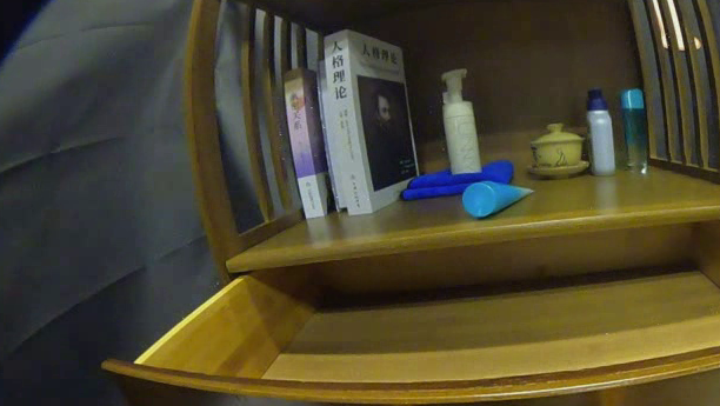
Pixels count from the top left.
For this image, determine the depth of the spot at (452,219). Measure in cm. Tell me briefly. I'd say 34.5 cm.
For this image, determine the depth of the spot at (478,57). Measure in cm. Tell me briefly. I'd say 59.9 cm.
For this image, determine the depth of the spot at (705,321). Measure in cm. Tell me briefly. I'd say 21.8 cm.
